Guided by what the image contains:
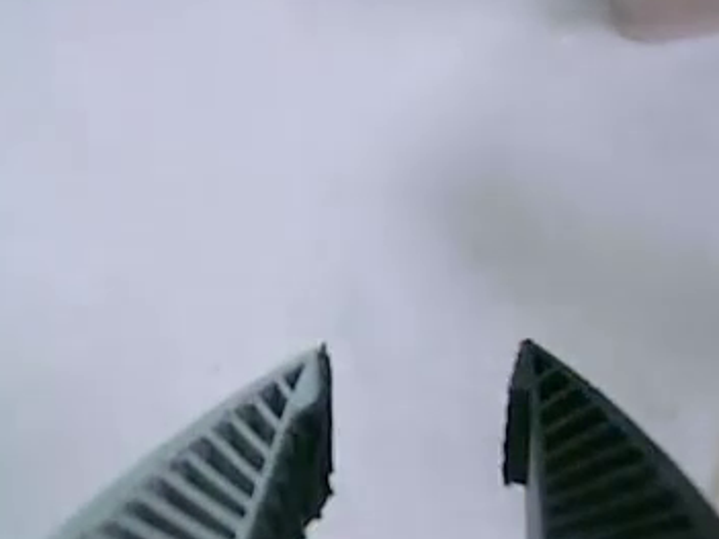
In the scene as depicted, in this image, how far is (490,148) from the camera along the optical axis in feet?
1.145

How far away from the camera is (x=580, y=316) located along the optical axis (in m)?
0.328

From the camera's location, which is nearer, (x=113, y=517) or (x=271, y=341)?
(x=113, y=517)

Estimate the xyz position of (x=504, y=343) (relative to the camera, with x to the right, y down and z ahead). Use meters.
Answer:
(0.052, 0.026, 0.333)

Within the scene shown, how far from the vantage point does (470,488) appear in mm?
326

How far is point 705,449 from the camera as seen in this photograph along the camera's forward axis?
0.311m

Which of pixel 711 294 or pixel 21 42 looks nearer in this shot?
pixel 711 294

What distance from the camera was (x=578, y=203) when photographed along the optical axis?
1.105 feet

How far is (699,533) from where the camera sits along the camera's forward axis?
9.5 centimetres

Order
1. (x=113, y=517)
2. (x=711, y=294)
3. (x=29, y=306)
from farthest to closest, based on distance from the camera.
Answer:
(x=29, y=306) → (x=711, y=294) → (x=113, y=517)

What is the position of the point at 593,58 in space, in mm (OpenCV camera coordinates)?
(89, -80, 347)

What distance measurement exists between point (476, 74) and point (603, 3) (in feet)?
0.183

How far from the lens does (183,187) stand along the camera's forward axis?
0.376 metres

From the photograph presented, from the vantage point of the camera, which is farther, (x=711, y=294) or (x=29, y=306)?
(x=29, y=306)

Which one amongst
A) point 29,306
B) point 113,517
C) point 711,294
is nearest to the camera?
point 113,517

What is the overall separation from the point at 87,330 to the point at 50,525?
0.241 ft

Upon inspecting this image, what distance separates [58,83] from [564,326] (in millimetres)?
238

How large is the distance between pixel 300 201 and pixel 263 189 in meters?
0.017

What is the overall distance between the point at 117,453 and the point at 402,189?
147 millimetres

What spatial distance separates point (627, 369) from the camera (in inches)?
12.65

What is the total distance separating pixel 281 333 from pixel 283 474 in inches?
9.67

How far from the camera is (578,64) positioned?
347mm

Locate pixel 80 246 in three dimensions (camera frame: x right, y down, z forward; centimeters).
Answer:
(-11.4, -0.9, 38.1)
